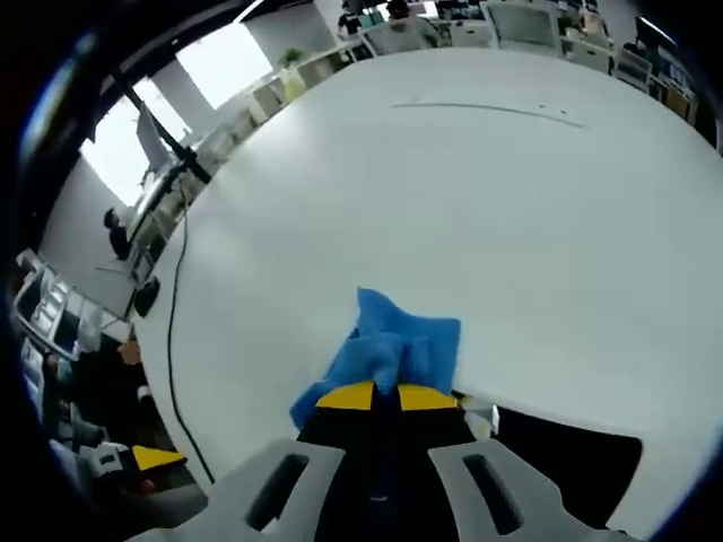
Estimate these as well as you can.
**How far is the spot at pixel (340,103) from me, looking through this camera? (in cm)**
39.7 centimeters

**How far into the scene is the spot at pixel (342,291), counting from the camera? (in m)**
0.175 meters

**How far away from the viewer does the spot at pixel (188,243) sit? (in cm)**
34.1 centimeters

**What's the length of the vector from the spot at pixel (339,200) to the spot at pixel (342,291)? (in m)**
0.102 meters

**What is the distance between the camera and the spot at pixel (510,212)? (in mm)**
159 millimeters

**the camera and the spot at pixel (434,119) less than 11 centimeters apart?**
No

